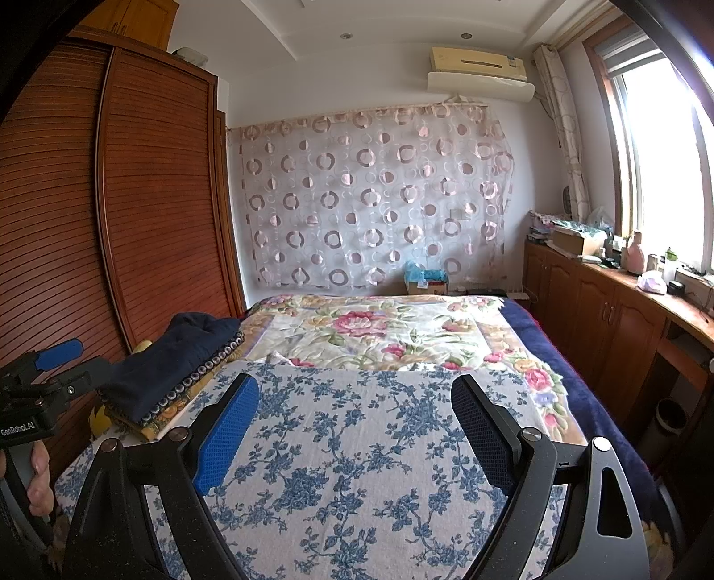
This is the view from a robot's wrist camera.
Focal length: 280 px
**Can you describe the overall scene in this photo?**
This is a bedroom with a large bed covered in floral fabrics, seen from behind a pair of gripper jaws. A tall reddish-brown slatted wardrobe stands on the left, and a wooden counter with cabinets runs beneath a bright window on the right. A patterned curtain hangs on the far wall, with an air conditioner mounted above it.

**Quick one: depth of the cardboard box at 426,279?**
Maybe 191cm.

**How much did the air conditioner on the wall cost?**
The photo can't tell us what the air conditioner cost.

**Report the depth value at the surface at 492,441.**
That's 8cm.

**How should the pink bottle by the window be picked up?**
Grip its sides gently and keep it upright.

**Can you tell how far the surface at 346,234 is from the camera?**
Around 206cm.

